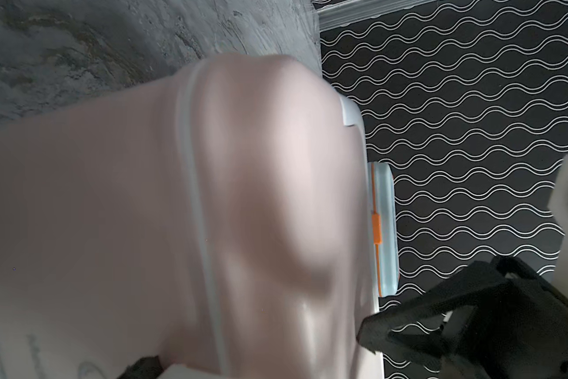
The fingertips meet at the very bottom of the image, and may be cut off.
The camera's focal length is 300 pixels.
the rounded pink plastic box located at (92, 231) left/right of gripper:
left
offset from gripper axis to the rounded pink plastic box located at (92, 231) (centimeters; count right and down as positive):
-7.0, -3.7
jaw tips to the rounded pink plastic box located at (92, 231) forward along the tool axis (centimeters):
2.1
